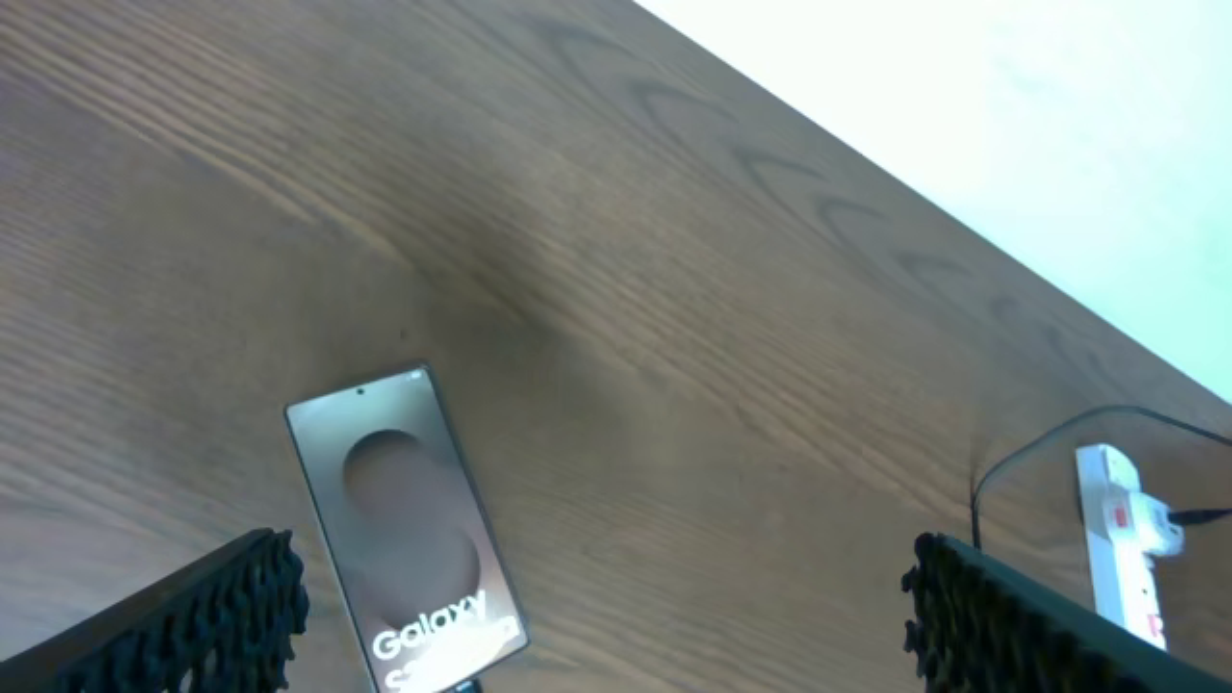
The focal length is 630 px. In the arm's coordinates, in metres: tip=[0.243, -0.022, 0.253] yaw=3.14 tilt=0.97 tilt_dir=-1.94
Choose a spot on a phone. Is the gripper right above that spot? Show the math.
Phone: pixel (434, 609)
Where the gripper would land: (377, 606)
Error right in the image ~ 0.027 m
Error up in the image ~ -0.001 m
Image right, in the arm's axes = (cos(yaw), sin(yaw)) = (cos(3.14), sin(3.14)) = (-1.000, 0.002)
Image up, in the arm's axes = (-sin(yaw), cos(yaw)) = (-0.002, -1.000)
Move = error right * image right + error up * image up = 0.027 * (-1.000, 0.002) + (-0.001) * (-0.002, -1.000) = (-0.027, 0.001) m
Goal = tip + move = (0.243, -0.022) + (-0.027, 0.001) = (0.216, -0.021) m
Length of the move = sqrt((-0.027)**2 + 0.001**2) = 0.027 m
Lined up (within 0.02 m)? 0.027 >= 0.02, so no
